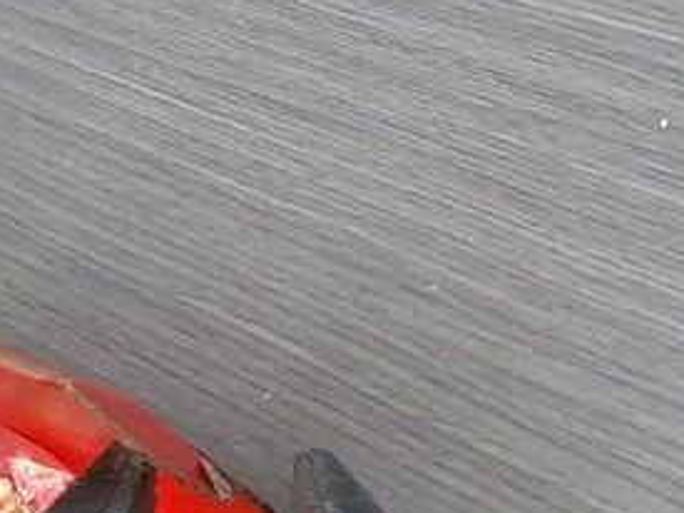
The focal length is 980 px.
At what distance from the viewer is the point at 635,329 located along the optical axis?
230 millimetres

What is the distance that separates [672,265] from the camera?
0.773 feet

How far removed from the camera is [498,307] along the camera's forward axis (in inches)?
9.40

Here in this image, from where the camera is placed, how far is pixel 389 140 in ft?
0.881

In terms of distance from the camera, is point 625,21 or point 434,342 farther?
point 625,21

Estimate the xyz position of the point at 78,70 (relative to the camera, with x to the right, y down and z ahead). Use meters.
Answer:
(-0.083, -0.058, 0.306)

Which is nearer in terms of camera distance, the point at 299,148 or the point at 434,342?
the point at 434,342

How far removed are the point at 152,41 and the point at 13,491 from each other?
0.482 feet

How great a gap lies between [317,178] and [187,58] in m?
0.064

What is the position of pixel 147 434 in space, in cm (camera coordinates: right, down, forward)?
(-2.8, 2.5, 13.6)

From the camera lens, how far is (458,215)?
253mm

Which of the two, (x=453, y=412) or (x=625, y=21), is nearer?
(x=453, y=412)

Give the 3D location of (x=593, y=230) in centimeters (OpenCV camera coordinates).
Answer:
(6.0, -0.6, 24.4)

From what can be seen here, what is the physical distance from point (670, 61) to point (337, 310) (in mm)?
106

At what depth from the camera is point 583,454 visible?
21.8 centimetres

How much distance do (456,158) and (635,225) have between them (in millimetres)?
48

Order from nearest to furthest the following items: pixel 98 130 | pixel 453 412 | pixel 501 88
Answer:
pixel 453 412
pixel 501 88
pixel 98 130

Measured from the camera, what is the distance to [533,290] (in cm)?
24.0

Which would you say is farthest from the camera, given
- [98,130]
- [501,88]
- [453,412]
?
[98,130]

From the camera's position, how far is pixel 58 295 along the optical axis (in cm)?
26.7

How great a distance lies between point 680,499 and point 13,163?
207 mm

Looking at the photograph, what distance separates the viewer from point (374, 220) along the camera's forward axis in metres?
0.258

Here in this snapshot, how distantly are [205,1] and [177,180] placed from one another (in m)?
0.066
